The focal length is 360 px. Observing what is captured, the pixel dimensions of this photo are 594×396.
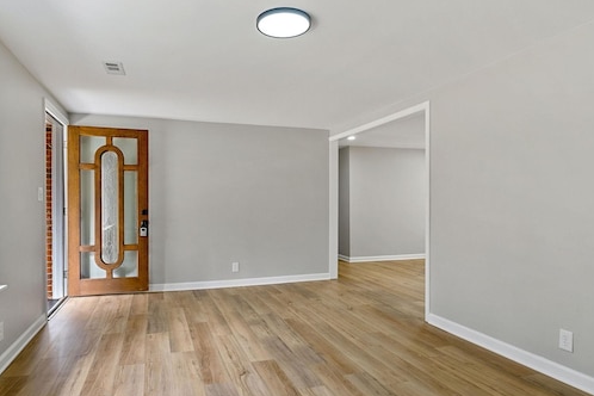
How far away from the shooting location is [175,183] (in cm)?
480

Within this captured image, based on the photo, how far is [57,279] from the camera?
13.6 feet

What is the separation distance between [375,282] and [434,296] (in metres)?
1.93

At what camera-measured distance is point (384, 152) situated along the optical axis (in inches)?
304

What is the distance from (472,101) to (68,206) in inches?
179

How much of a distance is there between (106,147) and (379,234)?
5405mm

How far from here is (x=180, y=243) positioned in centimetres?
481

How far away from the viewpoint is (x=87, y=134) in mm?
4299

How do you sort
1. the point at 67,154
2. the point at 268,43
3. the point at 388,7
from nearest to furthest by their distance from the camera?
the point at 388,7 < the point at 268,43 < the point at 67,154

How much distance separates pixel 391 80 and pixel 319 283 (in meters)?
3.12

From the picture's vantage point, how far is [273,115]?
15.5 ft

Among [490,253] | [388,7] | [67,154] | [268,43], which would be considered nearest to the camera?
[388,7]

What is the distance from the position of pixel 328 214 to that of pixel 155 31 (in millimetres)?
3900

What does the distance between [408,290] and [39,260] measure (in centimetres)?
445

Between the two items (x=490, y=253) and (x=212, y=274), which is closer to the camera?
(x=490, y=253)

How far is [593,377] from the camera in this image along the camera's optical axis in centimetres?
242

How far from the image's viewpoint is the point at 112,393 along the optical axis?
2139mm

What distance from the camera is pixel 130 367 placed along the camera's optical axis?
248cm

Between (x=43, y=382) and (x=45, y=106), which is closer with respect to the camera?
(x=43, y=382)

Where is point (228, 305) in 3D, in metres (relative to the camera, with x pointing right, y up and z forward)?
(-0.82, -1.27, 4.12)

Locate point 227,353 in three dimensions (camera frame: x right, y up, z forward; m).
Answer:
(-0.57, -1.25, 2.80)

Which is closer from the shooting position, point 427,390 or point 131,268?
point 427,390

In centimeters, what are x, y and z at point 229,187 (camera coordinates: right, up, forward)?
(-99, 14, 509)
